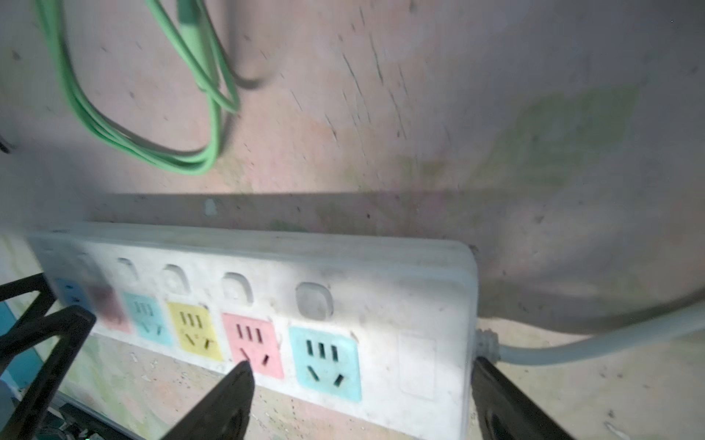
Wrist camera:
> Checking: how far is the point at (x=290, y=169) from my camera right now? Roughly is fine.
123 mm
> Compare the depth of the point at (x=69, y=340) and the point at (x=76, y=402); which is closer to the camera?
The point at (x=69, y=340)
> between the point at (x=162, y=90) and the point at (x=298, y=421) which is further from camera
The point at (x=298, y=421)
> Distance between the point at (x=441, y=57) and the point at (x=298, y=421) please
Roughly is fine.
233 mm
